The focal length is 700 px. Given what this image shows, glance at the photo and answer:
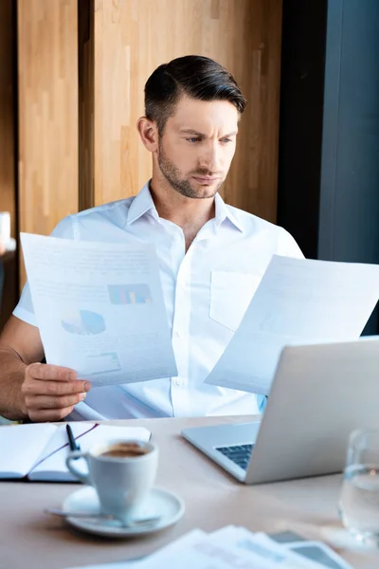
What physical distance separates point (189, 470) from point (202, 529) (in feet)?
0.65

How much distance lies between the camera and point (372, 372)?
3.14 feet

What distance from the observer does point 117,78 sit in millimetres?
2422

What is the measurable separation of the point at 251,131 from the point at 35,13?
0.95 metres

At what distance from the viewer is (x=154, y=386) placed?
164 centimetres

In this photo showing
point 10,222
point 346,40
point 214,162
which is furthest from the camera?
point 10,222

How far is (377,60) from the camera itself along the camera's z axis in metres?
2.38

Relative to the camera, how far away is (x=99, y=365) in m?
1.25

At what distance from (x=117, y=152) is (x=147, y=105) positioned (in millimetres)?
592

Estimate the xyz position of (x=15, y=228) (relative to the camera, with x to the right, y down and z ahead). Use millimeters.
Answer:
(-723, -234, 2906)

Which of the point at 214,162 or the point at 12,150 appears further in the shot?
the point at 12,150

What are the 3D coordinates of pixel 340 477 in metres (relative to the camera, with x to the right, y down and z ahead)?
(0.22, 0.29, 1.04)

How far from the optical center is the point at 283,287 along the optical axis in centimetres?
133

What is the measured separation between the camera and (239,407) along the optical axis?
166 cm

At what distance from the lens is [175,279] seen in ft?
5.70

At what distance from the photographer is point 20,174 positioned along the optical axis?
2789 millimetres

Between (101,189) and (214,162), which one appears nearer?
(214,162)

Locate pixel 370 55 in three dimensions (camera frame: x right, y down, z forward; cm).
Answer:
(62, -78, 237)

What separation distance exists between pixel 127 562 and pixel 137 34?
206 centimetres

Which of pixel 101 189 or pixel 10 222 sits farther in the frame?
pixel 10 222

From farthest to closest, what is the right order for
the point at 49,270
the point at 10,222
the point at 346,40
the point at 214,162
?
the point at 10,222
the point at 346,40
the point at 214,162
the point at 49,270

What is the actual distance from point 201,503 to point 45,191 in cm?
209

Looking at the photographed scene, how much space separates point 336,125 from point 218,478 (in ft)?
5.41
